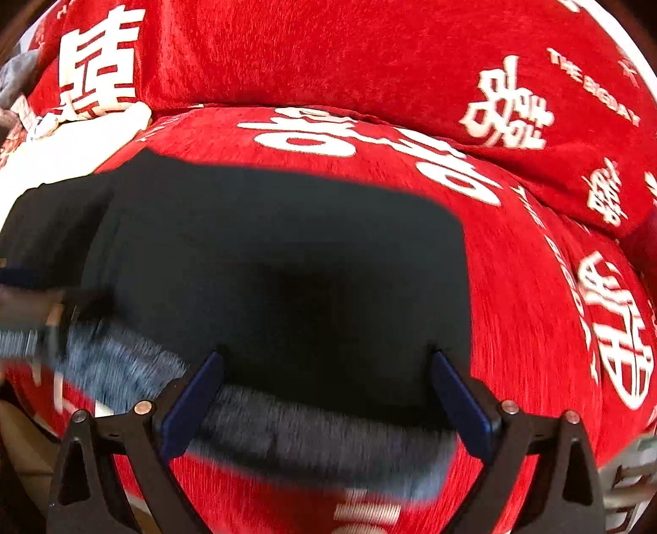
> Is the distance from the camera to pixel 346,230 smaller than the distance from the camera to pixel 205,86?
yes
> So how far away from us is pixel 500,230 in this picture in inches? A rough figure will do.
10
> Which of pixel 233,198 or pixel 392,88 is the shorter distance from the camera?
pixel 233,198
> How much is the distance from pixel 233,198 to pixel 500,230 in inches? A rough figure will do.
11
